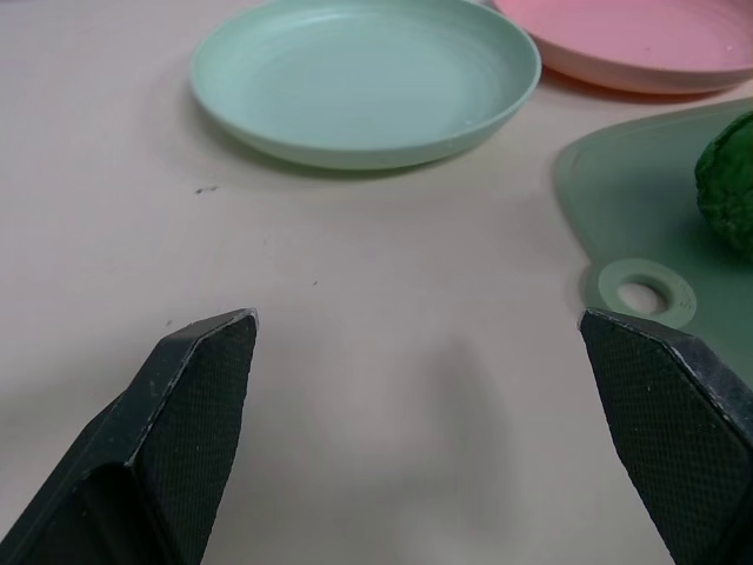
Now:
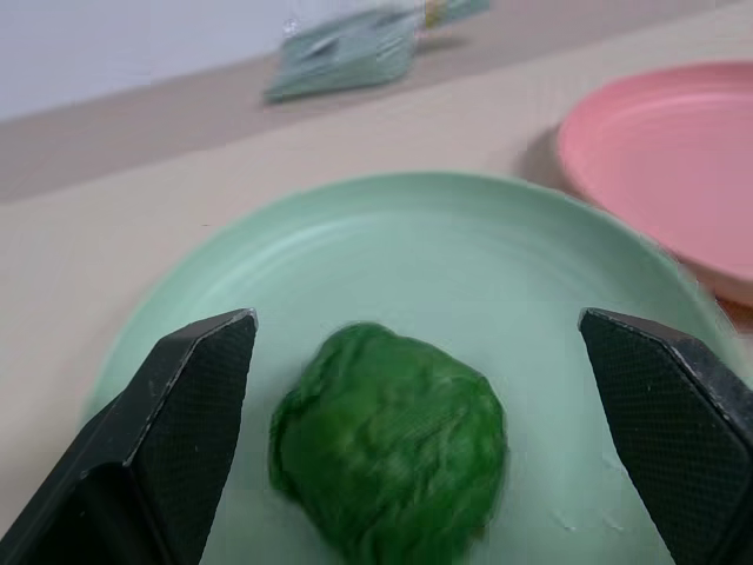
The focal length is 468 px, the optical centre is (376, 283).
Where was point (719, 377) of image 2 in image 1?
on the gripper
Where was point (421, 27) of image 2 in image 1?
out of view
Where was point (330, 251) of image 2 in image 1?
[341, 36]
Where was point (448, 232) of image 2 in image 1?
[419, 32]
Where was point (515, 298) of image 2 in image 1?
[450, 64]
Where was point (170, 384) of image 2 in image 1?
on the gripper
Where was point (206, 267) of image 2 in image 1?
[261, 29]
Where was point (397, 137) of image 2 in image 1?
out of view
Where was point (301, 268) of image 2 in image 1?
[321, 42]
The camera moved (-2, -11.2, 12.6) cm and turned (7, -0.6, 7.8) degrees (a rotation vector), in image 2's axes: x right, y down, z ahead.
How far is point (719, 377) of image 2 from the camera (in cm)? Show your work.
In image 1: it moves with the camera, so can't triangulate
Depth ≈ 6.7 cm
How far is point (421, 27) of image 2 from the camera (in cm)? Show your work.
In image 1: out of view, so can't triangulate
Depth ≈ 37.4 cm
